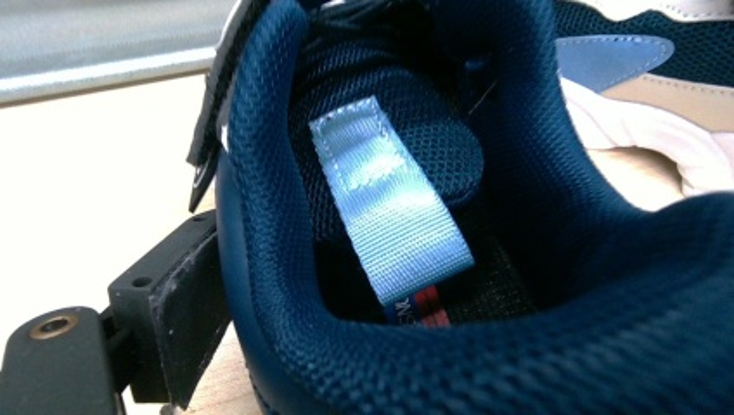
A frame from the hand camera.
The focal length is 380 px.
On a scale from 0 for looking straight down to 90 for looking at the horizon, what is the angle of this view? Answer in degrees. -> 32
